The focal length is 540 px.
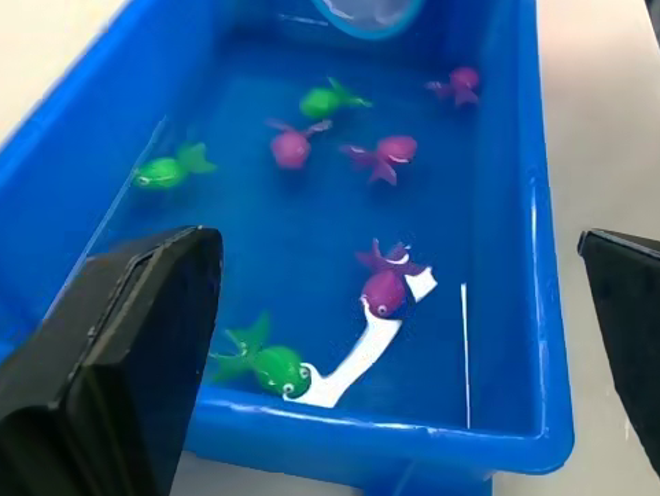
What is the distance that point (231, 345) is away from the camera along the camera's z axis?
21.2 centimetres

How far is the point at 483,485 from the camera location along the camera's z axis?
18.7 centimetres

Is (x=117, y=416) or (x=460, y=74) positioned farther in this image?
(x=460, y=74)

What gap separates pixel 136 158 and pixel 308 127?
88 millimetres

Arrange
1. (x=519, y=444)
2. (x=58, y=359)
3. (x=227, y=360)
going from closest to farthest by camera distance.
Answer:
(x=58, y=359) → (x=519, y=444) → (x=227, y=360)

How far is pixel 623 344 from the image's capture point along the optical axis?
3.19 inches

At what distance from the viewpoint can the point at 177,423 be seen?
0.074 meters

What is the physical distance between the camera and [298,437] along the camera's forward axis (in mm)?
137

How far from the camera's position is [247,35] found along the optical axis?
330mm

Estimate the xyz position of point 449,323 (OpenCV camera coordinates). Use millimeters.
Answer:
(50, 32, 221)

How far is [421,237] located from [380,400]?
3.19 inches

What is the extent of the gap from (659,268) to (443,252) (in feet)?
0.560

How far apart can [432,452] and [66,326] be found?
99mm

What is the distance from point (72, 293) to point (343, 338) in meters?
0.155

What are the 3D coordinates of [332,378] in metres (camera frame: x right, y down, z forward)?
(0.001, 0.050, 0.205)

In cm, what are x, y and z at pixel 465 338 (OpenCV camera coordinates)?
(5.6, 3.7, 21.7)

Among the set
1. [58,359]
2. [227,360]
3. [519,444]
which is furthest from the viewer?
[227,360]

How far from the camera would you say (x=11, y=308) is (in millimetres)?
194

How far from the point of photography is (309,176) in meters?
0.273

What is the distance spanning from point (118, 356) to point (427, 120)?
0.263 metres

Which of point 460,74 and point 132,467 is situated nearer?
point 132,467

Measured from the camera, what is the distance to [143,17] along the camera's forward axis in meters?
0.249
